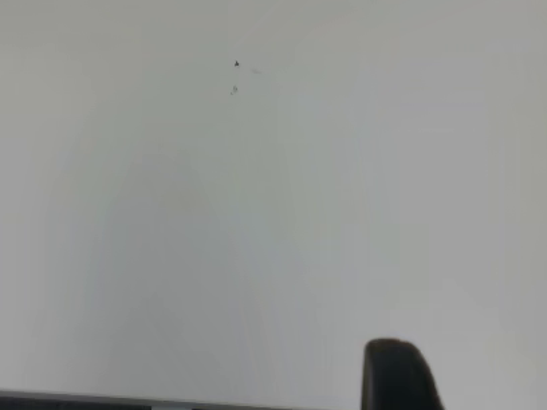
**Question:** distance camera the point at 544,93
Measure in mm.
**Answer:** Looks like 567 mm.

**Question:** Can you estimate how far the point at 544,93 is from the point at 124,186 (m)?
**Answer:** Best guess: 0.289 m.

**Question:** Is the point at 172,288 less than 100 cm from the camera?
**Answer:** Yes.

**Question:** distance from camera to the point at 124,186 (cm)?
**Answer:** It's about 52.9 cm away.

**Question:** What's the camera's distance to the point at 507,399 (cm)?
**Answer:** About 47.4 cm from the camera.

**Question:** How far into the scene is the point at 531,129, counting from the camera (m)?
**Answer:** 0.554 m, roughly.

